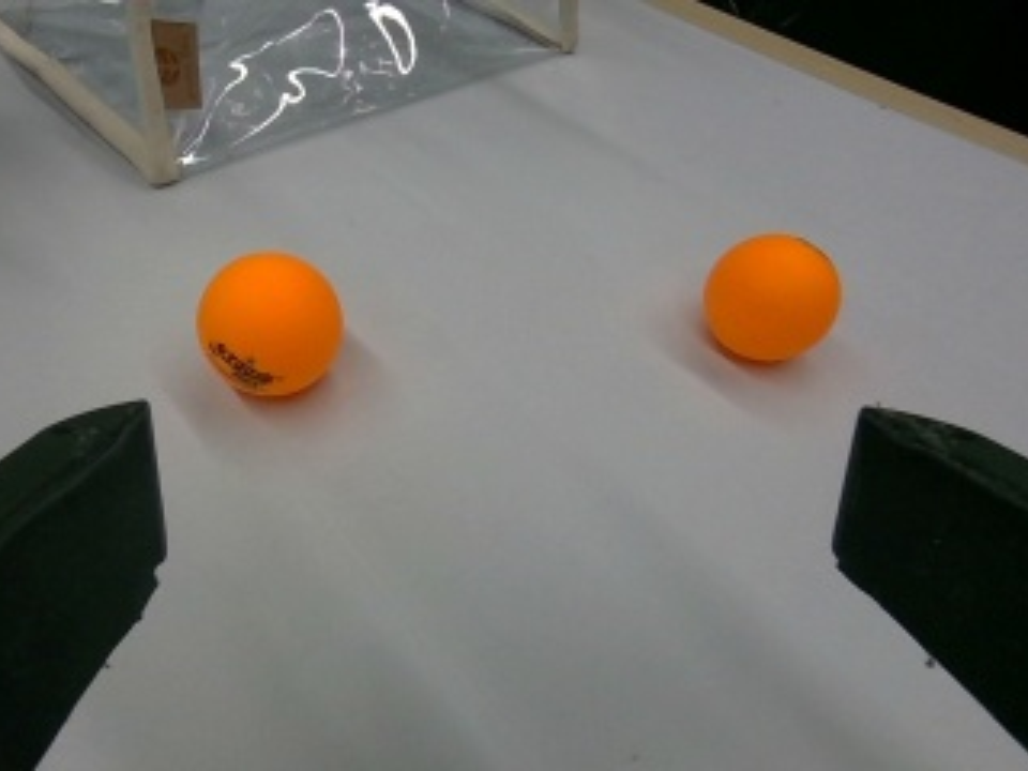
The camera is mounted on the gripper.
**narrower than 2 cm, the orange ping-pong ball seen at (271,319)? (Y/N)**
N.

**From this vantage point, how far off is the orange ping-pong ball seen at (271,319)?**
18.0 cm from the camera.

